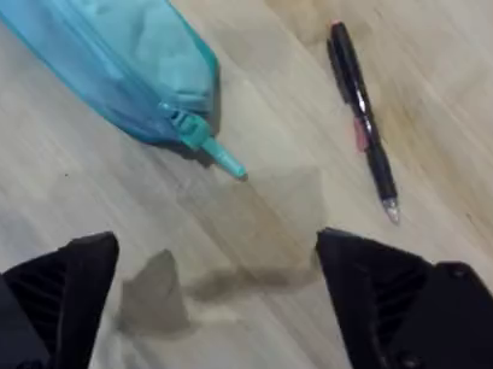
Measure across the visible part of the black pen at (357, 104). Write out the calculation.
Real size ≈ 14.3 cm
Edge pixels: (333, 25), (393, 222)
Size in the image = √((393 − 333)² + (222 − 25)²) = 206 px
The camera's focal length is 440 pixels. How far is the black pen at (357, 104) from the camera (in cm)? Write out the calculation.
Depth = focal length × real size ÷ size in the image = 440 × 14.3 ÷ 206 = 30.5 cm
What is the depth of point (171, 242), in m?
0.309
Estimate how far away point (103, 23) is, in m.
0.228
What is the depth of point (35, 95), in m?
0.316
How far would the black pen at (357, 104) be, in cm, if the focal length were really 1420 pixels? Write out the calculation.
Depth = focal length × real size ÷ size in the image = 1420 × 14.3 ÷ 206 = 98.6 cm
